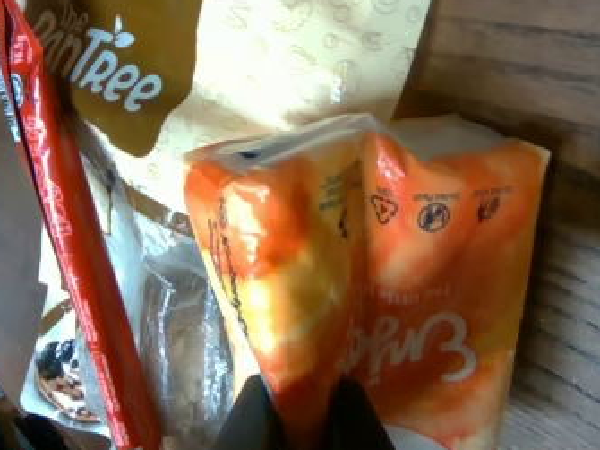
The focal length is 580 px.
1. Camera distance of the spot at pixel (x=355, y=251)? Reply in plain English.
The depth is 84 mm.
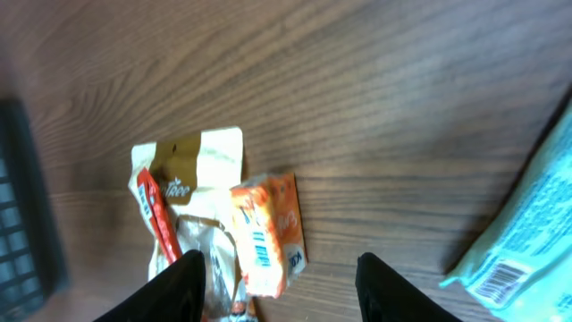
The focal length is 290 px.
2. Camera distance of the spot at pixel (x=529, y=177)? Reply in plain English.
The depth is 134 mm.
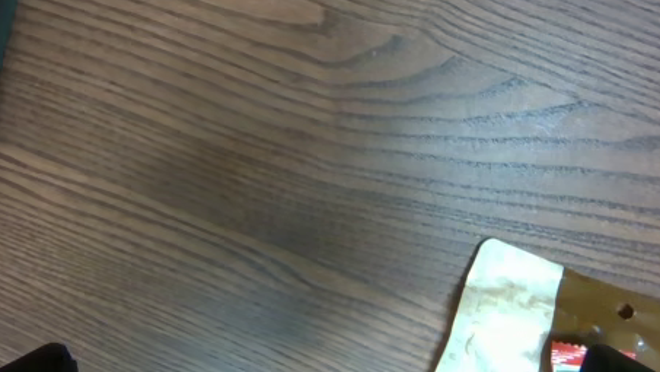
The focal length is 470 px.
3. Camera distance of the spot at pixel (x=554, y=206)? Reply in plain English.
The depth is 240 mm.
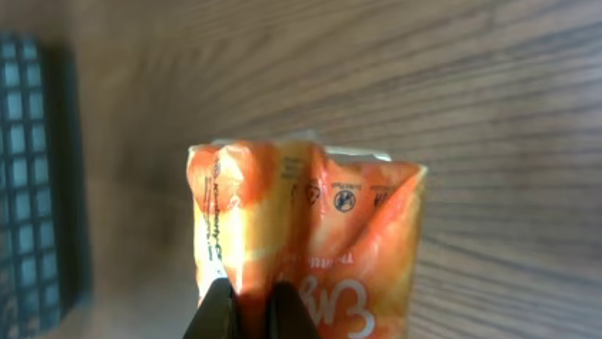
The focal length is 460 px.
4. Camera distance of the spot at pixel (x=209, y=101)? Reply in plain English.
The depth is 350 mm.
